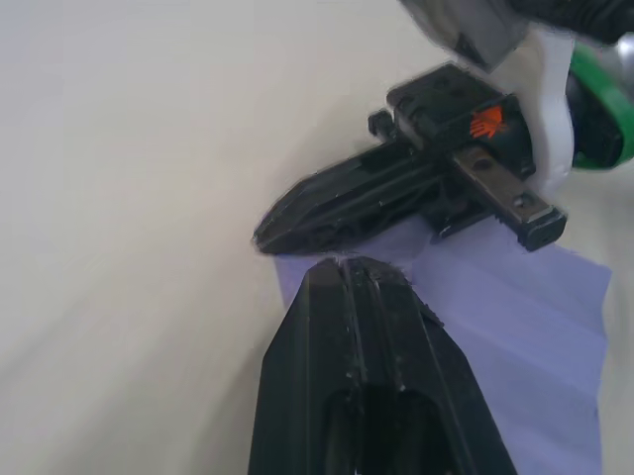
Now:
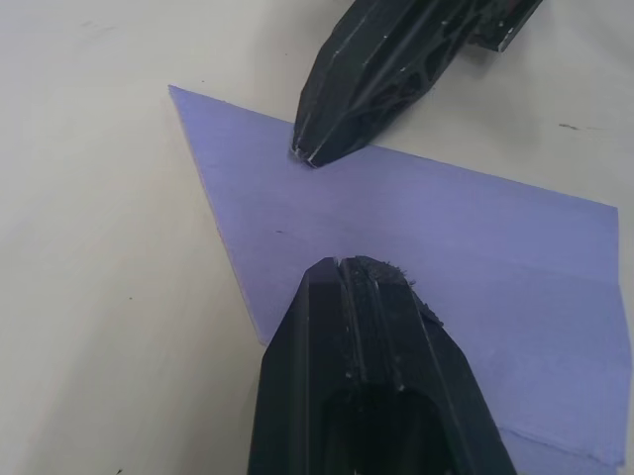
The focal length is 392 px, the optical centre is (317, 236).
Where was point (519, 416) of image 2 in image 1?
out of view
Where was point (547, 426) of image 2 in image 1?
out of view
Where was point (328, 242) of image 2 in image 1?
hidden
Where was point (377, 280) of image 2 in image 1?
on the gripper
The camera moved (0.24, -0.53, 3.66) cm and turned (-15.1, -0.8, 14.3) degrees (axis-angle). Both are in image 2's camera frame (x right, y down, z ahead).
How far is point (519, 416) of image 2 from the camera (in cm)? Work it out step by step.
Match in image 1: out of view, so can't triangulate
Depth by eye ≈ 8.0 cm
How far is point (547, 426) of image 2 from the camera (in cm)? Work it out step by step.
Match in image 1: out of view, so can't triangulate
Depth by eye ≈ 8.0 cm
